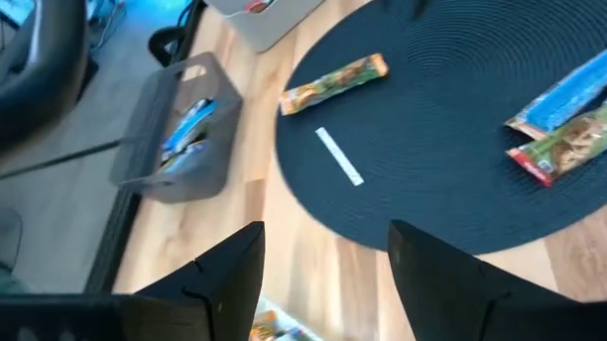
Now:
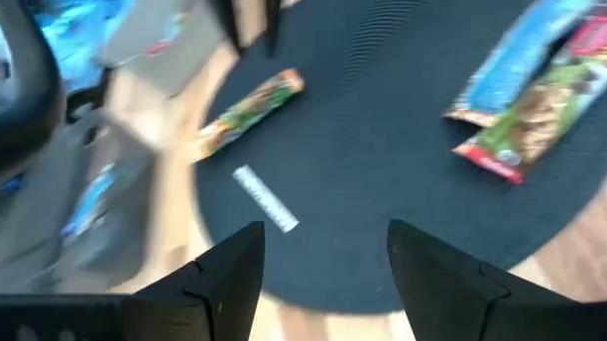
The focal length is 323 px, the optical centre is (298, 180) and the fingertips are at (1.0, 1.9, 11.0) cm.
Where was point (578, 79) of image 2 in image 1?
out of view
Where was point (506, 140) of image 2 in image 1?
[547, 153]
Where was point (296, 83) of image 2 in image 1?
[381, 68]
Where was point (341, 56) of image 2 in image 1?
[426, 53]
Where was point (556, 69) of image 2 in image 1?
[605, 108]
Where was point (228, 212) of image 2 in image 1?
[304, 162]
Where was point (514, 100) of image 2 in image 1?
[562, 124]
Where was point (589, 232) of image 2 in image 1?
[589, 230]
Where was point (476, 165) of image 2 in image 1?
[520, 166]
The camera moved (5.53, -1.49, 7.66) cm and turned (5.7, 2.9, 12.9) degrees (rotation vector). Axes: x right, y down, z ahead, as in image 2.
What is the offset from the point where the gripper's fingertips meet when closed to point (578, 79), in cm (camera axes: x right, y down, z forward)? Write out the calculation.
In image 1: out of view, so can't triangulate
Depth ≈ 19.2 cm
Right of the camera ≈ 16.9 cm
Down from the camera ≈ -6.1 cm
Offset = (right, down, depth) - fingertips = (16.9, -6.1, 19.2) - (1.0, 1.9, 11.0) = (15.9, -8.0, 8.2) cm
Between the fingers? no
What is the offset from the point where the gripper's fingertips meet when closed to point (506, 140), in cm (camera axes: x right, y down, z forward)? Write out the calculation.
In image 1: (547, 153)
Lens distortion: small
Corrected for the turn = (547, 153) rotated by (-5.7, -2.9, -12.9) degrees = (511, 135)
Parallax in x = 511 - 506 = 5 px, too small to triangulate
Depth ≈ 20.1 cm
Right of the camera ≈ 13.1 cm
Down from the camera ≈ -2.6 cm
Offset = (right, down, depth) - fingertips = (13.1, -2.6, 20.1) - (1.0, 1.9, 11.0) = (12.1, -4.5, 9.1) cm
Between the fingers? no
